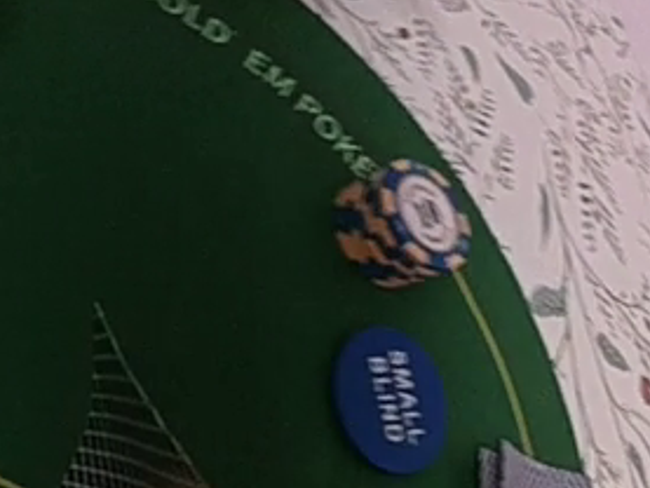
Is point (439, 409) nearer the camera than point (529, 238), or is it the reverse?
point (439, 409)
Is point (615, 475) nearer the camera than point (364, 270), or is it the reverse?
point (364, 270)
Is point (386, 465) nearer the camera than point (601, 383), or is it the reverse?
point (386, 465)
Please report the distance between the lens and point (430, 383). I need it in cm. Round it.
26
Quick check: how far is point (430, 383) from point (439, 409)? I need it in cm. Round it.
1
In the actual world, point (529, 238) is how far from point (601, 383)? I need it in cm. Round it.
8
